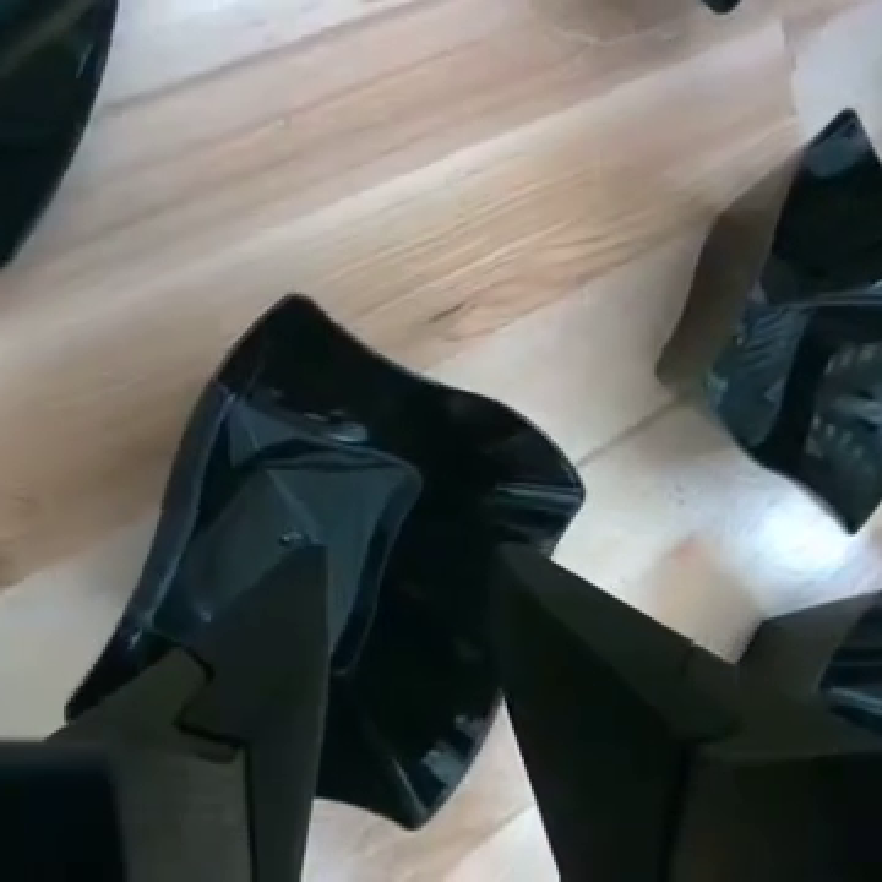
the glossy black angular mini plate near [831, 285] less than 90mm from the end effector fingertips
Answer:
No
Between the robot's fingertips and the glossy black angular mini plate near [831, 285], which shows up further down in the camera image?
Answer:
The robot's fingertips
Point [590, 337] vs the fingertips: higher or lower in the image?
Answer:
Higher
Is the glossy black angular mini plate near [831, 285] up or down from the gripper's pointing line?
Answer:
Up
